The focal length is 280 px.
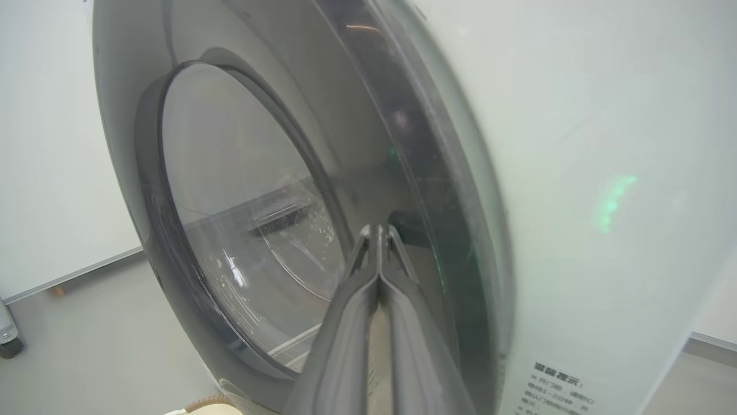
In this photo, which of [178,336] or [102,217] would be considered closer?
[178,336]

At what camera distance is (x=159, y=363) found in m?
0.665

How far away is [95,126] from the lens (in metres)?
0.769

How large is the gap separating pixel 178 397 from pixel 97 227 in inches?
24.07

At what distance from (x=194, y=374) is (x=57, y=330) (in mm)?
479

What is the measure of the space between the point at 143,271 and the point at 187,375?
56.6 cm

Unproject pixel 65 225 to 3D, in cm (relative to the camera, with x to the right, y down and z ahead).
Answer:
(-87.1, -0.5, 78.1)

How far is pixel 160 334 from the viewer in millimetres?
746

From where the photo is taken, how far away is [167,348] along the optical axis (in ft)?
2.319

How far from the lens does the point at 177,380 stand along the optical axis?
2.059ft

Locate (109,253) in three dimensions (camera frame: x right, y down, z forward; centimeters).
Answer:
(-82.3, 8.6, 88.0)

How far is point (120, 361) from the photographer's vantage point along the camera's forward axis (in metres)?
0.664

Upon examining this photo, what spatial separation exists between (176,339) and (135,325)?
155 millimetres

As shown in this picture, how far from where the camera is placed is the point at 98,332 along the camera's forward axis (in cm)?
74.3

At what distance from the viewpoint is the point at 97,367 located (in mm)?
647

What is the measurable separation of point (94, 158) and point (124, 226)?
219 mm

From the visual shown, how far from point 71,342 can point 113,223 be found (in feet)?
1.158

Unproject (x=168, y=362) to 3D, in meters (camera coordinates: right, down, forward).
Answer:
(-0.482, 0.328, 0.668)

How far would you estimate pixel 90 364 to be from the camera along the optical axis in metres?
0.653
